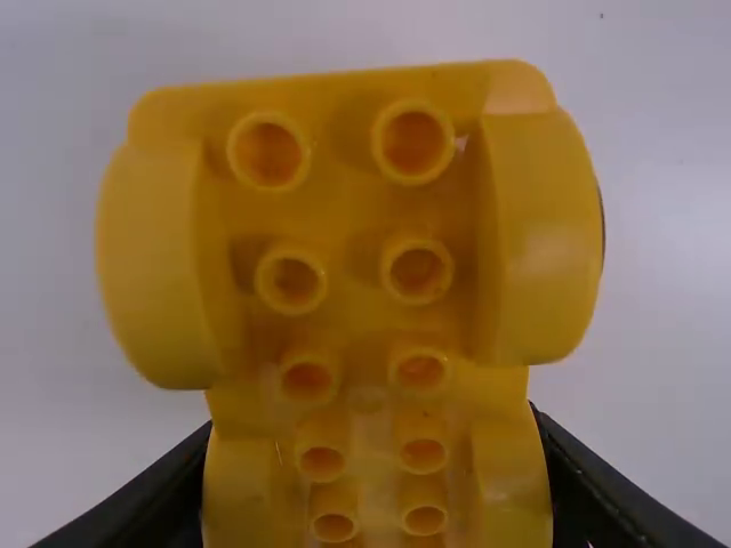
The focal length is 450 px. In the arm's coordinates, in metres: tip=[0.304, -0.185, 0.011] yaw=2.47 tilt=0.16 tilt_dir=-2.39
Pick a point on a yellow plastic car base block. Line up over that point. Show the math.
Yellow plastic car base block: pixel (366, 331)
Spot straight below the gripper: (377, 440)
Offset right in the image ≈ -0.001 m
Offset up in the image ≈ 0.034 m
Image right, in the arm's axes = (cos(yaw), sin(yaw)) = (cos(2.47), sin(2.47)) = (-0.783, 0.622)
Image up, in the arm's axes = (-sin(yaw), cos(yaw)) = (-0.622, -0.783)
Move = offset right · image right + offset up · image up = -0.001 · (-0.783, 0.622) + 0.034 · (-0.622, -0.783) = (-0.020, -0.027) m
New position = tip + move = (0.304, -0.185) + (-0.020, -0.027) = (0.284, -0.212) m
Length of the move = √((-0.020)² + (-0.027)²) = 0.034 m
Lined up before the move (within 0.02 m)? 0.034 ≥ 0.02, so no
